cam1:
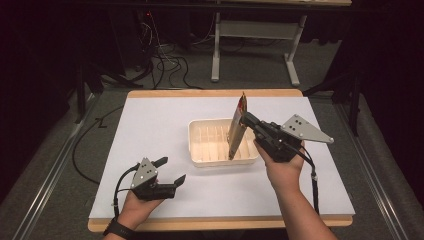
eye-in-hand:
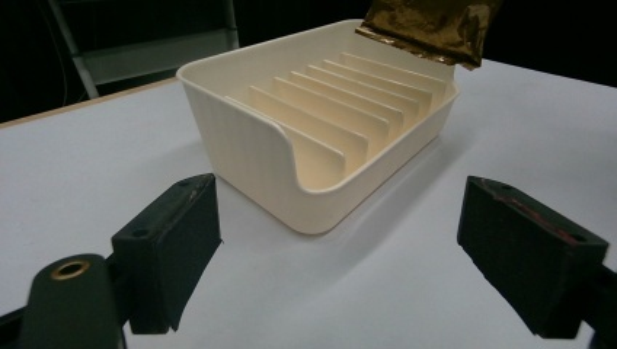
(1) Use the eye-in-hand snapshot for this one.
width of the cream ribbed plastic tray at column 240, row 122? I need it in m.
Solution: Approximately 0.236 m
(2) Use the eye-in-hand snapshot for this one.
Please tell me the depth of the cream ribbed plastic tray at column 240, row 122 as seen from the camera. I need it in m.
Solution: Approximately 0.198 m
